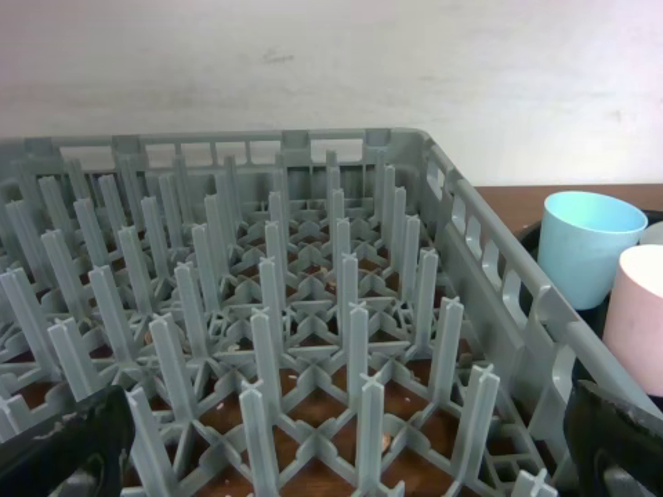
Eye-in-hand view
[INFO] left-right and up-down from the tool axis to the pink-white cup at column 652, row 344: Right by 20.0 cm, down by 11.4 cm.
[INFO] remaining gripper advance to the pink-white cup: 16.7 cm.
